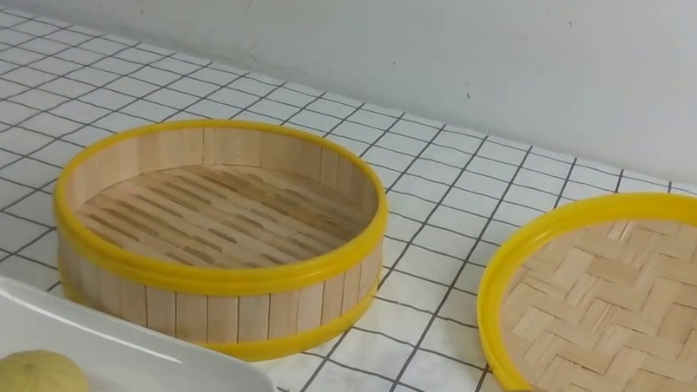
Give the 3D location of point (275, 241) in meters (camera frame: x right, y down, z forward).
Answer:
(-0.052, 0.033, 0.571)

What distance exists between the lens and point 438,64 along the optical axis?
854 millimetres

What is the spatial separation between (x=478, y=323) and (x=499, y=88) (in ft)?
1.257

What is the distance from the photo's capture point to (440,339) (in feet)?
1.731

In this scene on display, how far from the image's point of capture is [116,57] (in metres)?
0.950

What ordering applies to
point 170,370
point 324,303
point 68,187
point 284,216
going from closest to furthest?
point 170,370
point 324,303
point 68,187
point 284,216

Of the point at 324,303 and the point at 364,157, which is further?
the point at 364,157

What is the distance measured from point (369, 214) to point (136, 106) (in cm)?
36.0

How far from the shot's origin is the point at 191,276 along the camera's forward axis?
46.2cm

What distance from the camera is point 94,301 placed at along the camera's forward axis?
50.1cm

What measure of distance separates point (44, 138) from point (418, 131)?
36.5 cm

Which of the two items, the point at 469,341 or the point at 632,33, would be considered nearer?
the point at 469,341

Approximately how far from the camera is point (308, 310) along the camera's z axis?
1.614ft

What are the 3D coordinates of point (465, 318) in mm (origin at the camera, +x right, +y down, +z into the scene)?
(83, 87, 550)

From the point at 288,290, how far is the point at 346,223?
0.430ft

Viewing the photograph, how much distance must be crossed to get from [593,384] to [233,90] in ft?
1.822

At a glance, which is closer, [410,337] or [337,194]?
[410,337]

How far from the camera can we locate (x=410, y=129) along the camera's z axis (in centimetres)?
84.7

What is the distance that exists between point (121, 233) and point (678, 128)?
0.536m

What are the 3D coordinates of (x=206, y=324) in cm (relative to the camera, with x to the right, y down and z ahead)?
(-8.5, 7.8, 47.5)

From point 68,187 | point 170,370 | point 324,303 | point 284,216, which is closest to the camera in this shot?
point 170,370

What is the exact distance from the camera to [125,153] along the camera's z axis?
61.7 cm

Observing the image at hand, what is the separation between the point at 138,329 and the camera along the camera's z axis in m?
0.475
